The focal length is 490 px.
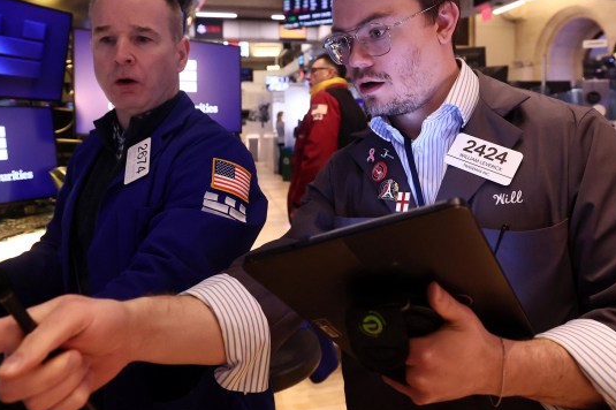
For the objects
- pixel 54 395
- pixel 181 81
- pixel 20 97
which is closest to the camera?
pixel 54 395

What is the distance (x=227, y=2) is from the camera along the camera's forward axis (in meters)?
11.1

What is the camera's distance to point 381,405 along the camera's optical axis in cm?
108

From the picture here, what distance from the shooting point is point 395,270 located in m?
0.61

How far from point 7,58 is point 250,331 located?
2.01m

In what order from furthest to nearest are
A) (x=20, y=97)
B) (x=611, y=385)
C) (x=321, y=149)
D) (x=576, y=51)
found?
1. (x=576, y=51)
2. (x=321, y=149)
3. (x=20, y=97)
4. (x=611, y=385)

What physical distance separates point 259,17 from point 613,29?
749 centimetres

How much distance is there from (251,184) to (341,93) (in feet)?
8.71

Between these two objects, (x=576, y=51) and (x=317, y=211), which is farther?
(x=576, y=51)

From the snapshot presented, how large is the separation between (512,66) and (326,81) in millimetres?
9890

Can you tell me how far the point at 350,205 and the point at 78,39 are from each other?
206cm

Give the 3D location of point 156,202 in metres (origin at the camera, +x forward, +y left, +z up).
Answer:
(1.14, 0.36, 0.01)

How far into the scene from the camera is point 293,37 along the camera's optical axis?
1164 cm

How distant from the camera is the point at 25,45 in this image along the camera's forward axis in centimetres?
220

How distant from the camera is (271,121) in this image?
41.6 feet

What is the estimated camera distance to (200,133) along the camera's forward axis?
1.22 meters

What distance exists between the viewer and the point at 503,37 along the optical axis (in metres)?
12.0

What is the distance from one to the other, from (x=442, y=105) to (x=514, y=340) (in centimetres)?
53

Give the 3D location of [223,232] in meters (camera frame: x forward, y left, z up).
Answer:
(1.09, 0.19, -0.06)

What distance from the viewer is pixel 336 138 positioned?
3605mm

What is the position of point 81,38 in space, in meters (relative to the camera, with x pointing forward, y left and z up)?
(2.49, 1.20, 0.88)

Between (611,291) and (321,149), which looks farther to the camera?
(321,149)

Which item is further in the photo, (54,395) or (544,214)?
(544,214)
